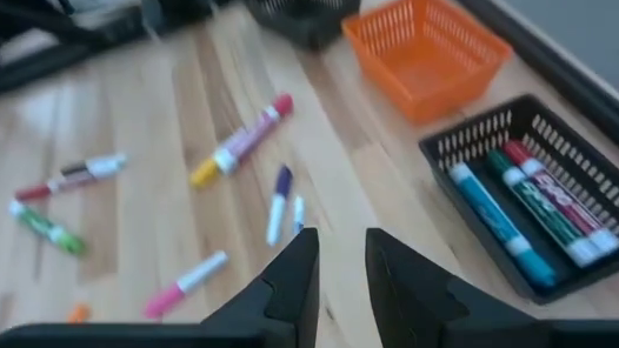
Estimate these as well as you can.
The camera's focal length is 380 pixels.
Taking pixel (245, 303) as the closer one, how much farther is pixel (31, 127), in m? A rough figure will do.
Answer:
0.49
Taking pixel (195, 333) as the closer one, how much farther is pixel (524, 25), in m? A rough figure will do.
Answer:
0.41
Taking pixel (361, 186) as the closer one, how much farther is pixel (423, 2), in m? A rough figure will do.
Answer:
0.07
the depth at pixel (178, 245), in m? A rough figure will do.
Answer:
0.39
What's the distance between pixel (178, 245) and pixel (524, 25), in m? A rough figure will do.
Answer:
0.46
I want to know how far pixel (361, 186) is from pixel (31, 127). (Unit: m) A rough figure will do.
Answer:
0.50
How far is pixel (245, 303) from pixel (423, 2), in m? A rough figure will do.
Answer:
0.48
